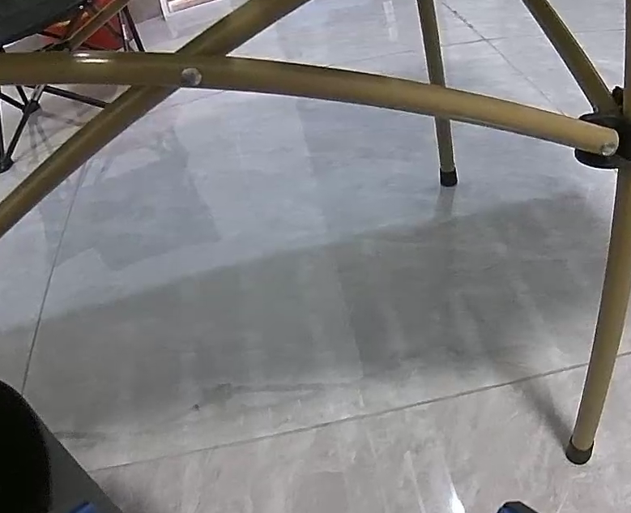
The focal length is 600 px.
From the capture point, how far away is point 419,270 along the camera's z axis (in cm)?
66.8

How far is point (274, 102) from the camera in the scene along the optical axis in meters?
1.066

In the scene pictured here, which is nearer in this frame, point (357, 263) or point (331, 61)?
point (357, 263)

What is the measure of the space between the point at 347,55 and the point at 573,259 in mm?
711

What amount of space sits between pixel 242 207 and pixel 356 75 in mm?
599

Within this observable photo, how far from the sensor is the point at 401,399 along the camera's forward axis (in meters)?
0.541

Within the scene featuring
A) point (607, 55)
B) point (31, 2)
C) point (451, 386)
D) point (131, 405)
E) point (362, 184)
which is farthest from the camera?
point (31, 2)

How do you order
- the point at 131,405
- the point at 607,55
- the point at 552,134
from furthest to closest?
1. the point at 607,55
2. the point at 131,405
3. the point at 552,134

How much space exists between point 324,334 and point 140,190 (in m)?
0.459

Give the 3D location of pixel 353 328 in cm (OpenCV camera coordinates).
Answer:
(3.9, 7.4, 61.9)

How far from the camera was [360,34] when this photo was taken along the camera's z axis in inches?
49.90

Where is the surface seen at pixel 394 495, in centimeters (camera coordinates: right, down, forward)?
(6.7, 19.7, 46.9)

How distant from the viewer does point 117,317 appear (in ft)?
2.323

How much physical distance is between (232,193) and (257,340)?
0.966 ft

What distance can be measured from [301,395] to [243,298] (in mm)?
163

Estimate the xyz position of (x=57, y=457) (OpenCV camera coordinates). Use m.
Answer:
(-0.114, 0.085, 0.237)

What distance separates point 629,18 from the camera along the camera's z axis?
0.235 metres

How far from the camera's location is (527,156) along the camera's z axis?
799 millimetres

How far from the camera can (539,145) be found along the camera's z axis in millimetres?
817

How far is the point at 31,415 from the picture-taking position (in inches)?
9.89

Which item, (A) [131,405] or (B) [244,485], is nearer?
(B) [244,485]

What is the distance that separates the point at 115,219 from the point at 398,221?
0.427m

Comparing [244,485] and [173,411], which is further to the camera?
[173,411]
